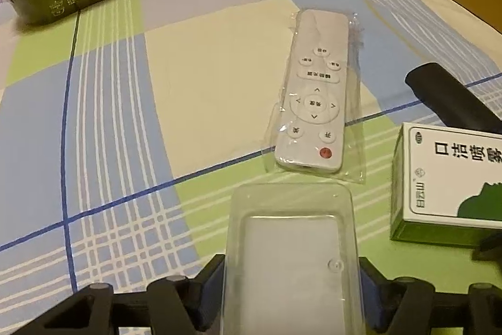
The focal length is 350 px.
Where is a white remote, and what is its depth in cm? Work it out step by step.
Pixel: (311, 123)
Opposite edges: (286, 86), (345, 93)
Apparent size = √((345 − 286)² + (93 − 86)²) = 59 px
True size ≈ 3.8 cm
Distance = focal length × true size / apparent size = 350 × 3.8 / 59 = 22.5 cm
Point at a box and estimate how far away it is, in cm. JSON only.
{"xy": [461, 187], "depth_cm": 16.3}
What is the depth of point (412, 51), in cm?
27.8
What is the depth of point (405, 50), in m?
0.278
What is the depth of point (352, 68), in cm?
25.8
